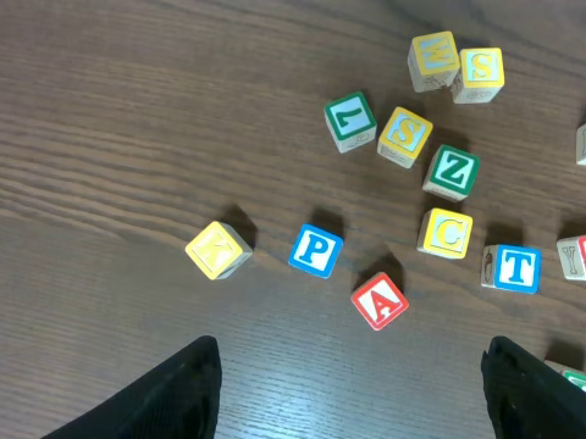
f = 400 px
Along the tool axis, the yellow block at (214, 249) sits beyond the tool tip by one hundred sixty-seven millimetres.
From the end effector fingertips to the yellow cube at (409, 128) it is two hundred eighteen millimetres.
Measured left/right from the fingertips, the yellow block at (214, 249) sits ninety-three millimetres left.
